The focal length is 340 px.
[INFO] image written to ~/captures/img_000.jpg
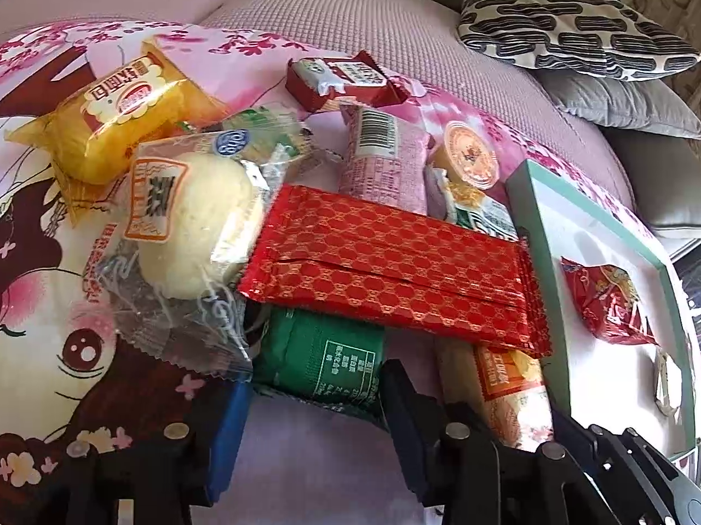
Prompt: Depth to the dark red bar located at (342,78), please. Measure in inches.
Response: 7.9

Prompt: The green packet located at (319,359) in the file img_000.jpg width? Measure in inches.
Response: 1.6

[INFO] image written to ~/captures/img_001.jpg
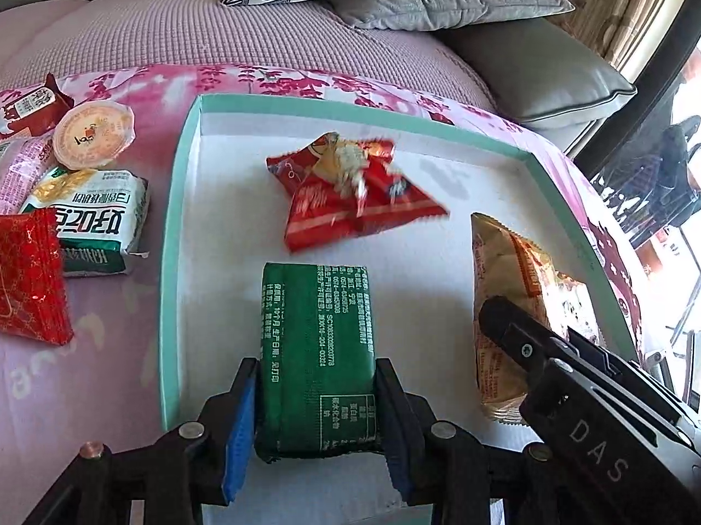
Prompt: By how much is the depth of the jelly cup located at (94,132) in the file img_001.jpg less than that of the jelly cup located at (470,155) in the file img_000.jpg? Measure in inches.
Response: 1.6

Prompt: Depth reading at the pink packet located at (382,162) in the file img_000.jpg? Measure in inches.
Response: 6.0

